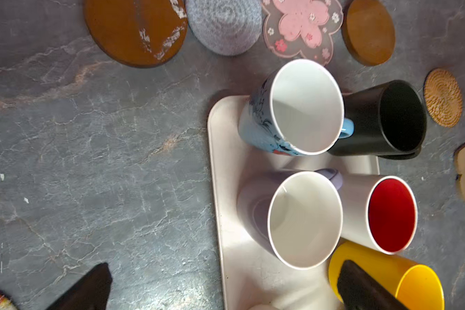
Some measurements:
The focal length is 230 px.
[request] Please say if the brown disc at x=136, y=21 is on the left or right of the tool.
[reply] Left!
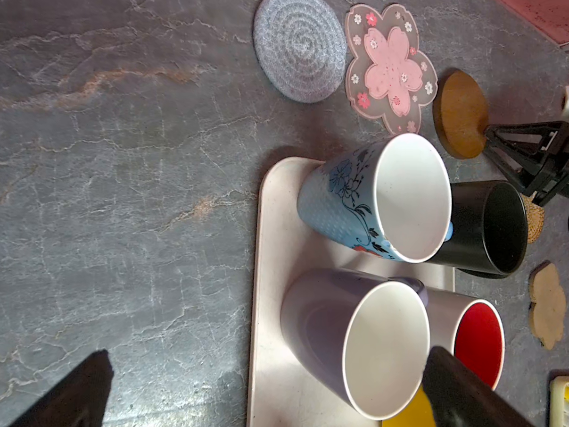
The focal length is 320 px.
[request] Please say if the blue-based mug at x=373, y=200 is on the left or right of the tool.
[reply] Right!
